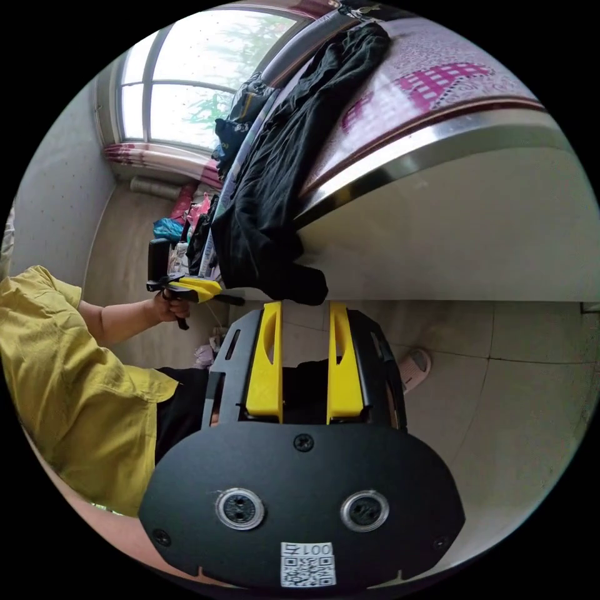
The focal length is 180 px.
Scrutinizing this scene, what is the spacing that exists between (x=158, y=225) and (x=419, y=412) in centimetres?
298.4

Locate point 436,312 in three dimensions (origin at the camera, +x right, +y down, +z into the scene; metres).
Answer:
(0.493, 0.023, 0.537)

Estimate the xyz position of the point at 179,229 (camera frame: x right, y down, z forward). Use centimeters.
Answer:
(-154.7, -96.1, 179.0)

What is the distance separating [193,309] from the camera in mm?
2266

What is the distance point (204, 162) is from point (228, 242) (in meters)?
2.424

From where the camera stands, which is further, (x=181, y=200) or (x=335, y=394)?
(x=181, y=200)

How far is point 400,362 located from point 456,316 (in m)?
0.274

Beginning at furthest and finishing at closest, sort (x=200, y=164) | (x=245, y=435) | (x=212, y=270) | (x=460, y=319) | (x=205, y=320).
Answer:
(x=205, y=320) → (x=200, y=164) → (x=212, y=270) → (x=460, y=319) → (x=245, y=435)

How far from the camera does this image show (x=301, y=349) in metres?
1.160

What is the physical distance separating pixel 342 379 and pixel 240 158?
1.074m

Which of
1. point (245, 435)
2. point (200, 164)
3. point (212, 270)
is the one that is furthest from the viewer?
point (200, 164)

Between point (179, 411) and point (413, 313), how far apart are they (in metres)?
0.776

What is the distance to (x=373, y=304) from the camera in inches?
29.53

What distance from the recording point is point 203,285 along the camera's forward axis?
25.8cm

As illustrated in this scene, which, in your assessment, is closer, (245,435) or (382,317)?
(245,435)

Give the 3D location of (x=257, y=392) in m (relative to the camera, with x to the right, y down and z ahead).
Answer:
(-0.018, 0.034, 0.064)

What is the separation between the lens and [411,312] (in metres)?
0.614

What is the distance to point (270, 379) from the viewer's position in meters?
0.069

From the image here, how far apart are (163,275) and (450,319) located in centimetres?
82.5

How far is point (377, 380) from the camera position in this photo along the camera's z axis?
0.223 ft

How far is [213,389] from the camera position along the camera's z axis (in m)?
0.065

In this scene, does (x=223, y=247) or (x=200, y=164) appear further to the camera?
(x=200, y=164)

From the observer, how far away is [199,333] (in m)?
2.340
